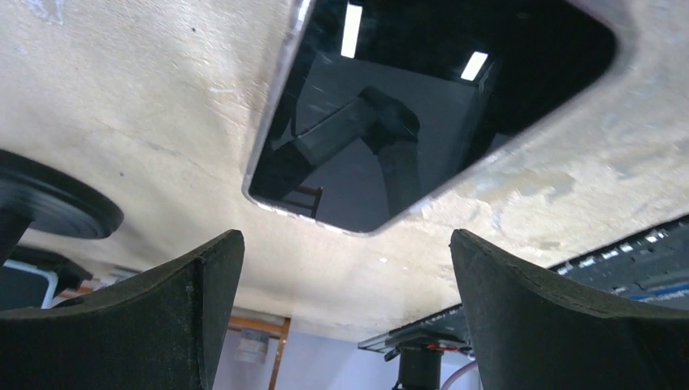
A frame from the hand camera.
### Depth of the point at (267, 135) from the viewer? In centimetres, please. A rough figure will do.
14 cm

### I wonder if the point at (270, 31) is further away from the camera than the point at (78, 305).
yes

### From the point at (452, 285), how far is the point at (379, 299)? In centimetres, please. A rough figure will do.
10 cm

### For this image, determine the depth of the point at (452, 285). In centimetres, please. A rough figure will do.
29 cm

### Of the point at (19, 370) and the point at (379, 299), which sits deeper in the scene?
the point at (379, 299)

### Report the depth value at the point at (108, 190). In centimetres, please. A rough figure will do.
22 cm

### Work out how far the point at (270, 31) is from the point at (19, 370). In centimetres, please. A rough figure will do.
9 cm

